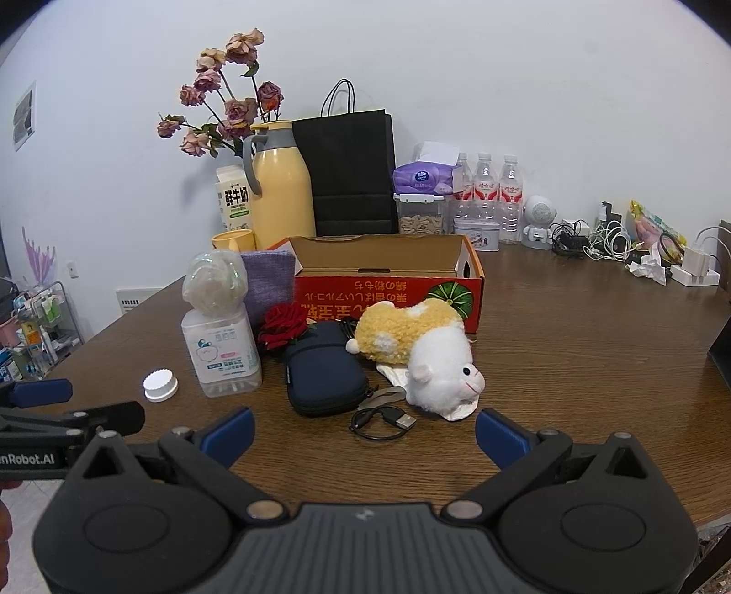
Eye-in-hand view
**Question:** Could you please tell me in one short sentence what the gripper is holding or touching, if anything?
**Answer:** The gripper is not holding or touching anything.

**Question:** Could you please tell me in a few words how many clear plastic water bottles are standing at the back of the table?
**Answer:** Three bottles

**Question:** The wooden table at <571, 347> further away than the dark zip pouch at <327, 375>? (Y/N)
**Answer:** Y

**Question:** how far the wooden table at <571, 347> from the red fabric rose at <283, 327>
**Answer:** 33 cm

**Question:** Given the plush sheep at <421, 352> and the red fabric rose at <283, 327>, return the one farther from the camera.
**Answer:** The red fabric rose

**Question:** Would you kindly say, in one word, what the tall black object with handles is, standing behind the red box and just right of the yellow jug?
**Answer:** Bag

